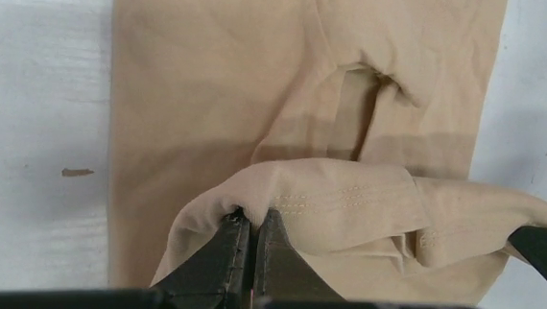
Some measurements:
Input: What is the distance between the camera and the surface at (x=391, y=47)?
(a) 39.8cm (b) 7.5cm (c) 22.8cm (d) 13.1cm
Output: (c) 22.8cm
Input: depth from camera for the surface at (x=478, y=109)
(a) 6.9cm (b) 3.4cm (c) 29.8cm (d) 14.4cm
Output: (c) 29.8cm
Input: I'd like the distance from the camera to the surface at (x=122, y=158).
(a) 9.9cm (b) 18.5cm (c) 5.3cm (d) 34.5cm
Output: (b) 18.5cm
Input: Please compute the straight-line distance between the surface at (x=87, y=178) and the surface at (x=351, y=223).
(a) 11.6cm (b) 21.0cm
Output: (a) 11.6cm
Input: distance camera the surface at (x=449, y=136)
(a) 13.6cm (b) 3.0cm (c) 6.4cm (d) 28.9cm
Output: (d) 28.9cm
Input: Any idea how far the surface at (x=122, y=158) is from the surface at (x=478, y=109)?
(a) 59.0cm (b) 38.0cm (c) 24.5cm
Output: (c) 24.5cm
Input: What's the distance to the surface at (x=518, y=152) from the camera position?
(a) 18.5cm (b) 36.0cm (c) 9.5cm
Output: (b) 36.0cm
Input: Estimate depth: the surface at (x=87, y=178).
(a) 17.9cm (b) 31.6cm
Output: (a) 17.9cm
